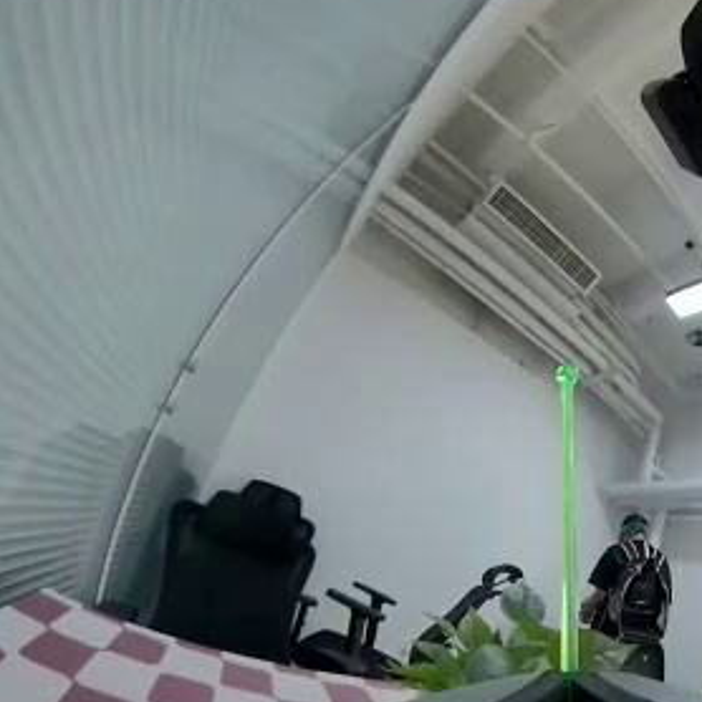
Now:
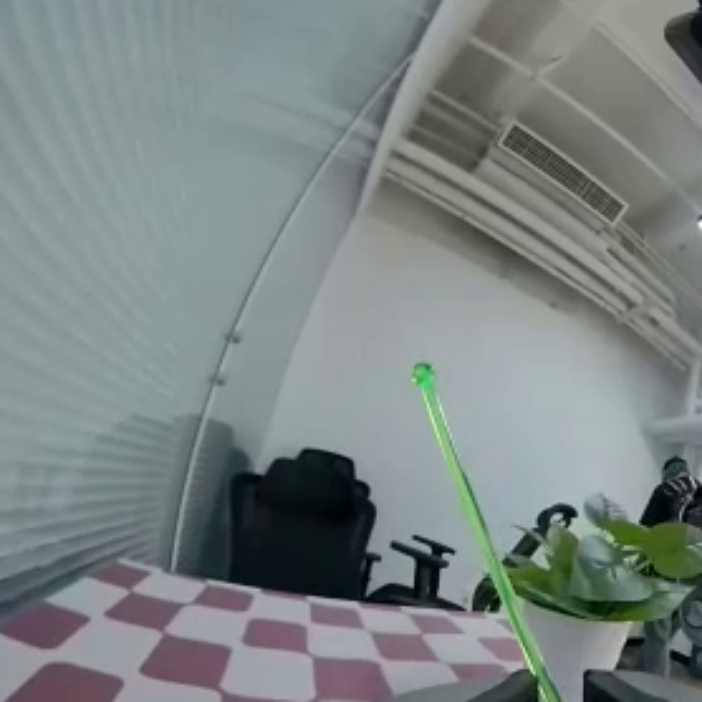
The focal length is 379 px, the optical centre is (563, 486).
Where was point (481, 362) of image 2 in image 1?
[442, 412]
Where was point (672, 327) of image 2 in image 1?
[634, 394]
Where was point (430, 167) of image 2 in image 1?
[415, 216]
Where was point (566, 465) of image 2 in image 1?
[518, 523]
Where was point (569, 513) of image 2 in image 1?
[515, 573]
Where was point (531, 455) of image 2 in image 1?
[484, 510]
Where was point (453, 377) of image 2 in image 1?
[412, 425]
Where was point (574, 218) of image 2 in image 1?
[549, 282]
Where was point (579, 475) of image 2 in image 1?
[529, 534]
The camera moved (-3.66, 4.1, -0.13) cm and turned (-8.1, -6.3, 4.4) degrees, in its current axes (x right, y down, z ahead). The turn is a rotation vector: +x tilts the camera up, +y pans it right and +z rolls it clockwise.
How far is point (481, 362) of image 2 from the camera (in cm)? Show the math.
Same point in image 1: (442, 412)
Lens distortion: small
Without the rotation = (442, 412) rotated by (8.1, 6.3, -4.4) degrees = (476, 366)
Parallax in x = 476 - 481 = -5 px, too small to triangulate
Depth by eye ≈ 242.6 cm
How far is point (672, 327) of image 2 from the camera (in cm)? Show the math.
Same point in image 1: (634, 394)
Lens distortion: too large to triangulate
Depth by eye ≈ 288.1 cm
